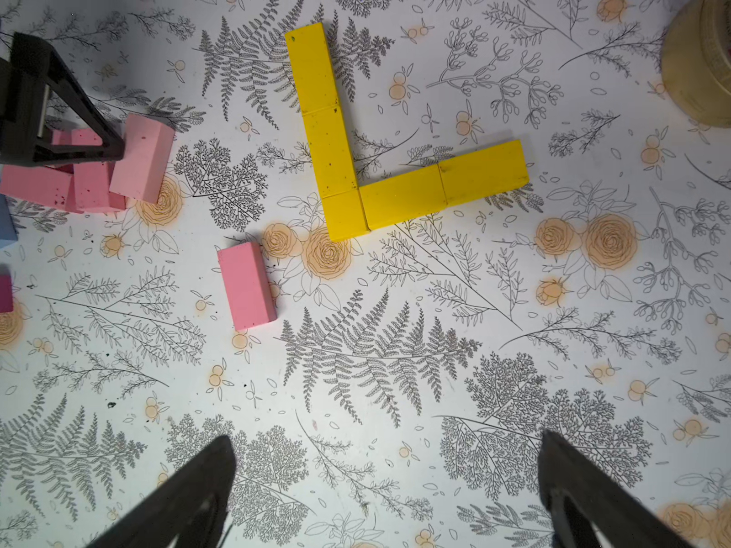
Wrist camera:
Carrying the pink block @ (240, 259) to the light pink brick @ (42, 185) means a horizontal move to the left in the frame.
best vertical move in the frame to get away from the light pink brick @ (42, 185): down
